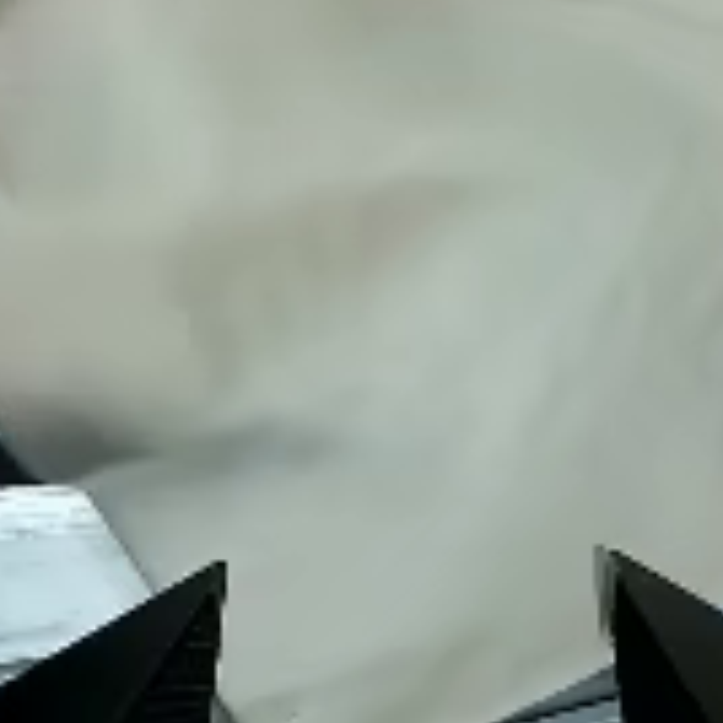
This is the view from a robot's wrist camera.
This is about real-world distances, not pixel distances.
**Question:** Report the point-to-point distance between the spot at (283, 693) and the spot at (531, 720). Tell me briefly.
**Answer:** Close to 10.6 centimetres.

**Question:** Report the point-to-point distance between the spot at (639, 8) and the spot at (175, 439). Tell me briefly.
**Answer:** Close to 8.7 centimetres.

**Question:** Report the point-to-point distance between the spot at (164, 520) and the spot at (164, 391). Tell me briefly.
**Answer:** Close to 3.0 centimetres.

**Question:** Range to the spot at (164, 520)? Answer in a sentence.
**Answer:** The spot at (164, 520) sits about 19.5 centimetres away.

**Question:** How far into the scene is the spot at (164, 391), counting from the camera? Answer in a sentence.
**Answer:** It's about 17.3 centimetres away.

